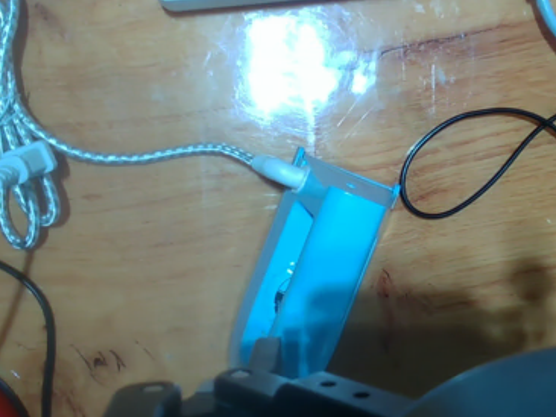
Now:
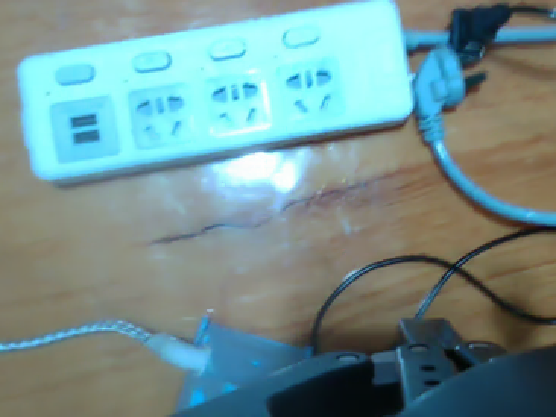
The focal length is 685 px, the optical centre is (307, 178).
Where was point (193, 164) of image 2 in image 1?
[299, 1]
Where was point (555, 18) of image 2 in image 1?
out of view
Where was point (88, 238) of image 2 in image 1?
[196, 66]
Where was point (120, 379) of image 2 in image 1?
[218, 200]
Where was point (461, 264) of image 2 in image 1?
[552, 121]
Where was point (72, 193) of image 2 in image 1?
[183, 21]
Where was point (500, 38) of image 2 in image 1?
out of view
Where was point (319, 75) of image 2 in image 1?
out of view
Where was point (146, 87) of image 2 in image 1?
out of view
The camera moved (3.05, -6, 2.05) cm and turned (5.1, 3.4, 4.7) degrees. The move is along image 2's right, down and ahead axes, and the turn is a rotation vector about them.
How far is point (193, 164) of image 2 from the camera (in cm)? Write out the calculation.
Same point in image 1: (299, 1)
Lens distortion: small
With the camera's turn undone = (299, 1) rotated by (-5.1, -3.4, -4.7) degrees = (247, 67)
Parallax in y = 67 - 164 = -97 px
Pixels from centre = 67 - 178 = -111 px
Depth = (focal length * move down - pixels from centre * move ahead) / parallax = (685 * (-6) - (-111) * 2.05) / (-97) = (-4110 - (-227.55)) / (-97) = -3882.45 / (-97) = 40.0 cm
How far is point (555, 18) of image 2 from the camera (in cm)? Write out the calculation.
Same point in image 1: out of view, so can't triangulate
Depth: about 42.5 cm
